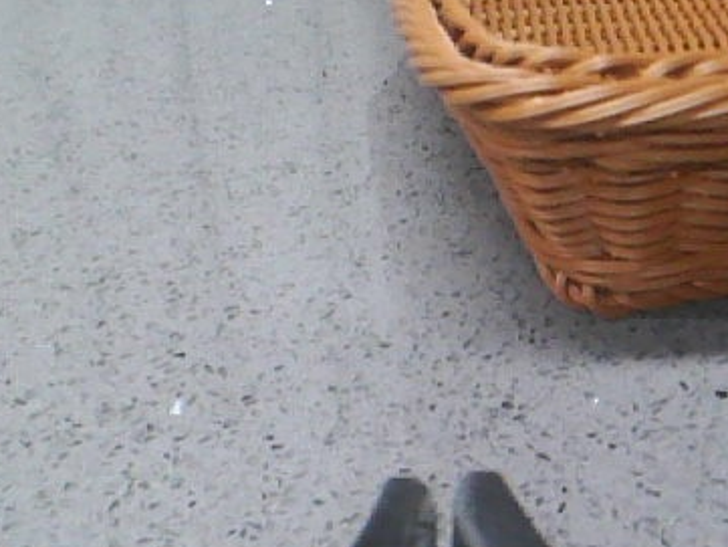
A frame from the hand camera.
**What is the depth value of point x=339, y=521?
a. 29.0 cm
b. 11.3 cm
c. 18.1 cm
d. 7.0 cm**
c. 18.1 cm

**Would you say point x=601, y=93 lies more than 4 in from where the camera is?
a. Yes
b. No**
a. Yes

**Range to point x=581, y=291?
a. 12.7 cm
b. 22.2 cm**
b. 22.2 cm

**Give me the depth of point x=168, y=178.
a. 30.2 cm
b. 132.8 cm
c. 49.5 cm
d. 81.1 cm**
a. 30.2 cm

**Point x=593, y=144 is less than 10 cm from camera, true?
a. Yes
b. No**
b. No

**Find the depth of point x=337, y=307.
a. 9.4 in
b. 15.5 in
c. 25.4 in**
a. 9.4 in

